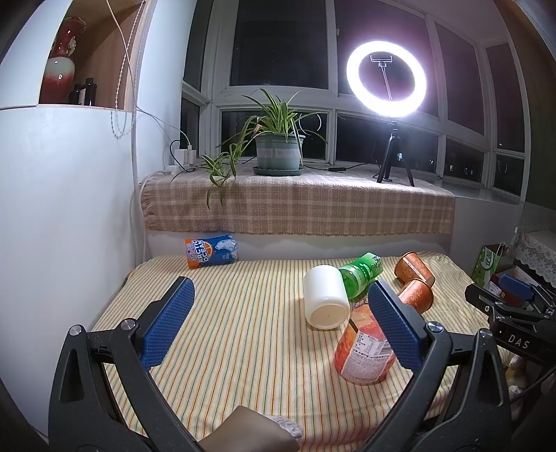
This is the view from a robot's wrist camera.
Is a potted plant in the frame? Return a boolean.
True

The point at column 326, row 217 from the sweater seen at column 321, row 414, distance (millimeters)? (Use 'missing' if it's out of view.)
missing

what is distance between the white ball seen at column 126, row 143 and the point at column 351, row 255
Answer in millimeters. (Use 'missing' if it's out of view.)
missing

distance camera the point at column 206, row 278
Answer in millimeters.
Approximately 431 millimeters

